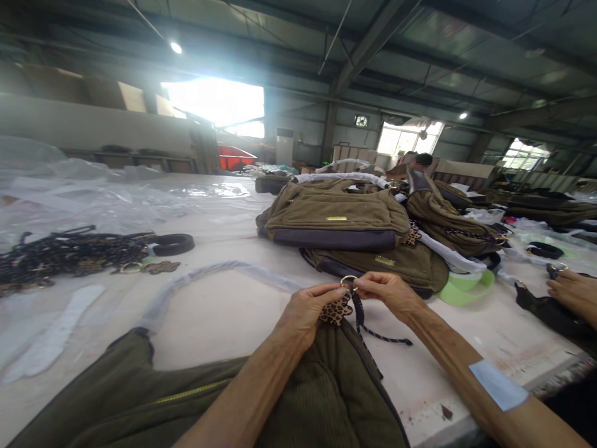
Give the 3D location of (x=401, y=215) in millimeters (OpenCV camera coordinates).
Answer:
(229, -24, 397)

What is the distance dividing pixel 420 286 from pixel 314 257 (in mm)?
237

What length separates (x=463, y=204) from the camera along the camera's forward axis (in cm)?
104.5

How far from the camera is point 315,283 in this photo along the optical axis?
418 mm

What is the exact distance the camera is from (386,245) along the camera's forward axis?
0.374 m

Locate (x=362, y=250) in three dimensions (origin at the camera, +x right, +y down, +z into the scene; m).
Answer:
(0.137, 0.075, 0.396)

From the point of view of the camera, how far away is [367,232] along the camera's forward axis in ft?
1.239

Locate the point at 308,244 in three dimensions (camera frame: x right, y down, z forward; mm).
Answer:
(26, 57, 421)

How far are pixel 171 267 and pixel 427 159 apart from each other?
2.380 metres

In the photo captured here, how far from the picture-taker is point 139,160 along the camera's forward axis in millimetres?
2317

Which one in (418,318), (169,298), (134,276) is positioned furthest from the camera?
(134,276)

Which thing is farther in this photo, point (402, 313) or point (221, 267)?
point (221, 267)

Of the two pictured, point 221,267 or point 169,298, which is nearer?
point 169,298

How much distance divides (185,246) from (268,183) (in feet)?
2.329

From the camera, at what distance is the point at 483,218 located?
0.842 metres

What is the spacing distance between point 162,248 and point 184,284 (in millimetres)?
180

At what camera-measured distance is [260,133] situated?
7.196 meters

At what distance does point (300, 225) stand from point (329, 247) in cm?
9.1

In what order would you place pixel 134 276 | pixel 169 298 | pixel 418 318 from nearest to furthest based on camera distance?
1. pixel 418 318
2. pixel 169 298
3. pixel 134 276

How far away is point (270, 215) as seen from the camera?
507 mm

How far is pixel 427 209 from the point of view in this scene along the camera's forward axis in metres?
0.400

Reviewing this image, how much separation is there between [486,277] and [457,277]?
0.115m
